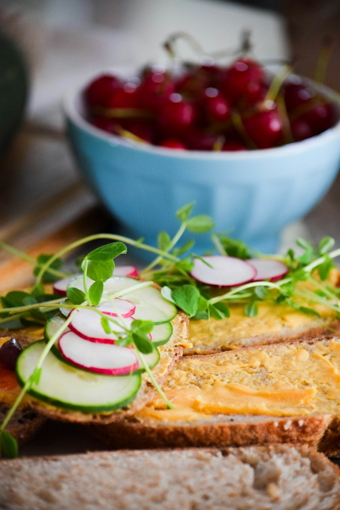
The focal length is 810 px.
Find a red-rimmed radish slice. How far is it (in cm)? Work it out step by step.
Position in the image: (98, 355)
Edge pixels: (58, 344), (137, 367)
Size in pixels = sqrt((137 - 58)^2 + (367 - 344)^2) = 82 px
Actual size: about 3.0 cm
Depth = focal length * actual size / size in pixels = 810 * 3.0 / 82 = 29.6 cm
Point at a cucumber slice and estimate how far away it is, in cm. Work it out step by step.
Position in the image: (74, 384)
Edge pixels: (16, 368), (132, 399)
Size in pixels = sqrt((132 - 16)^2 + (399 - 368)^2) = 120 px
Actual size: about 4.3 cm
Depth = focal length * actual size / size in pixels = 810 * 4.3 / 120 = 29.0 cm
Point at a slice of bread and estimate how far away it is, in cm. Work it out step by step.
Position in the image: (145, 387)
Edge pixels: (53, 418), (189, 343)
Size in pixels = sqrt((189 - 53)^2 + (418 - 343)^2) = 155 px
Actual size: about 5.9 cm
Depth = focal length * actual size / size in pixels = 810 * 5.9 / 155 = 30.8 cm
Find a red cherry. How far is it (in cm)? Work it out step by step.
Position in the image: (241, 79)
Edge pixels: (225, 96), (256, 62)
Size in pixels = sqrt((256 - 225)^2 + (96 - 62)^2) = 46 px
Actual size: about 2.6 cm
Depth = focal length * actual size / size in pixels = 810 * 2.6 / 46 = 45.8 cm
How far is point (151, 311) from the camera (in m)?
0.323
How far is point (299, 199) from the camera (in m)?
0.457
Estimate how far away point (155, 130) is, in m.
0.457
